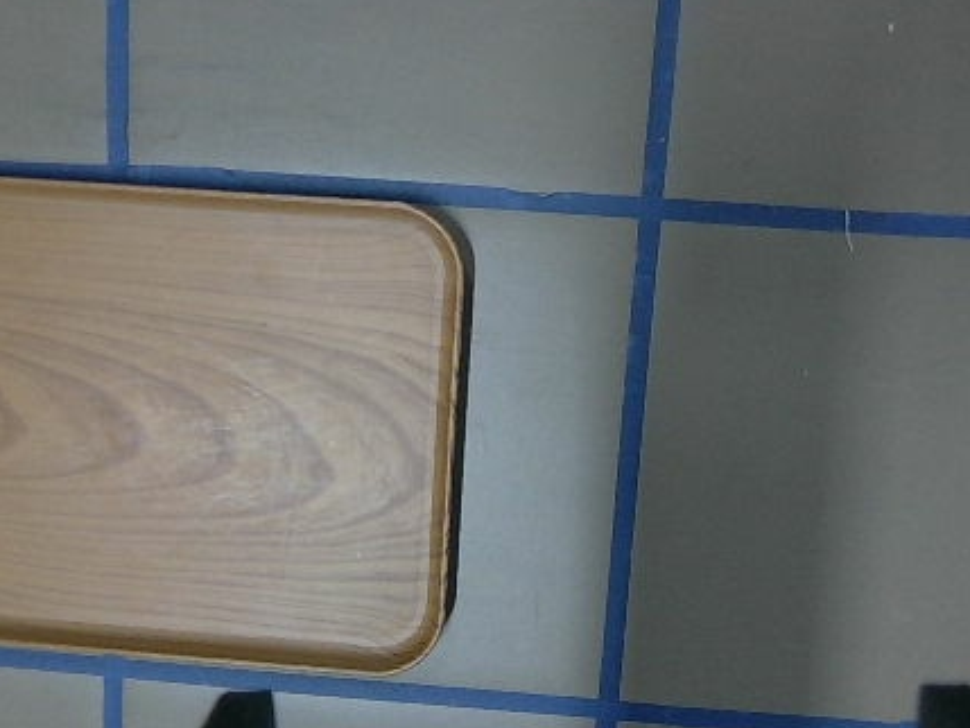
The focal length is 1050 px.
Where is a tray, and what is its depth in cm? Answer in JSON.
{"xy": [118, 417], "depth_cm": 49.4}
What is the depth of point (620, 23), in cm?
45.9
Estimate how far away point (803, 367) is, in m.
0.476
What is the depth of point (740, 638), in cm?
49.7
